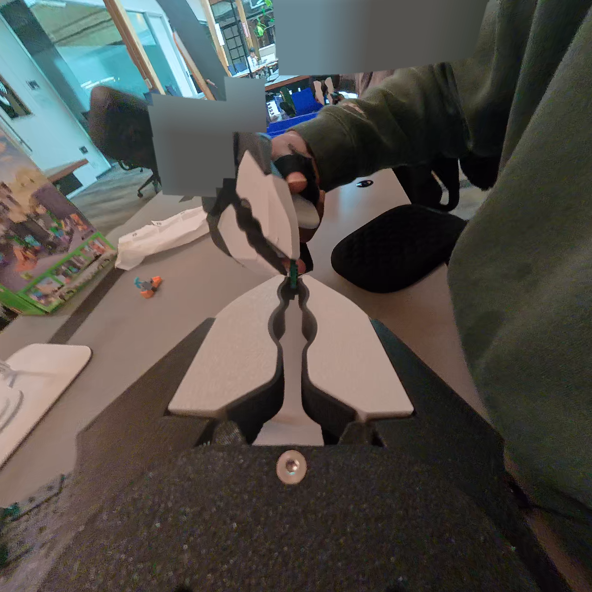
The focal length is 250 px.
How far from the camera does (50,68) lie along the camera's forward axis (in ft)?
13.890

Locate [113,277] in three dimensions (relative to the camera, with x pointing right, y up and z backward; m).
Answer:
(-0.372, 0.038, -0.506)

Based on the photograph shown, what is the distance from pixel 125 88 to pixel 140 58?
0.833 metres

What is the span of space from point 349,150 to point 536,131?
0.148m

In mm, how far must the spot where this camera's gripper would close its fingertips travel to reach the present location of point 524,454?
180

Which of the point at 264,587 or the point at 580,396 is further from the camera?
the point at 580,396

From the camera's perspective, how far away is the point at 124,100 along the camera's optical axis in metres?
0.161

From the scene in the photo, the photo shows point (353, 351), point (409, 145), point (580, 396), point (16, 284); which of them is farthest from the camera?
point (16, 284)

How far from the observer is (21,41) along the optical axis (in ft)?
13.124

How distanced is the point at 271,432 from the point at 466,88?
1.269ft

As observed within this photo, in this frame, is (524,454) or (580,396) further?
(524,454)

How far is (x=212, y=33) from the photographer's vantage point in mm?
4899

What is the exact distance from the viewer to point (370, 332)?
0.293 ft

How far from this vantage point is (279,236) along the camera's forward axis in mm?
147

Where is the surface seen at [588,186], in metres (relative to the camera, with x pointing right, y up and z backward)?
(0.164, 0.062, -0.140)

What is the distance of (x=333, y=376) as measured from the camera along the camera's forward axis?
73 millimetres

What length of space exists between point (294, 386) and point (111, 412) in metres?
0.205

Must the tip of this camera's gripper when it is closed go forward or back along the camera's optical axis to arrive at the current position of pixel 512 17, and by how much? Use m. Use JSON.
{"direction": "forward", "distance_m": 0.055}

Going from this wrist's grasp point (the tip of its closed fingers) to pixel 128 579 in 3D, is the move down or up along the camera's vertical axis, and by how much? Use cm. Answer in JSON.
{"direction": "down", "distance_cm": 5.1}

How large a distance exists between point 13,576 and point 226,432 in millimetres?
295

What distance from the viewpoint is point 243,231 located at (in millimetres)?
176

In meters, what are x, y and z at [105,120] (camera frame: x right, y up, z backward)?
(-0.123, 0.114, -0.161)

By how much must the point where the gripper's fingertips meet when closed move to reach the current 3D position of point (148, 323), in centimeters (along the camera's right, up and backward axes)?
(-22.3, -5.1, -23.3)

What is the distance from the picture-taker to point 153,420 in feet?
0.198

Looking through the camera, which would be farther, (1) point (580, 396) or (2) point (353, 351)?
(1) point (580, 396)

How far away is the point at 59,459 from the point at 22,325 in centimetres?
35.2

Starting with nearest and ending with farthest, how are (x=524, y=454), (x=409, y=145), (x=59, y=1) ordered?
1. (x=524, y=454)
2. (x=409, y=145)
3. (x=59, y=1)
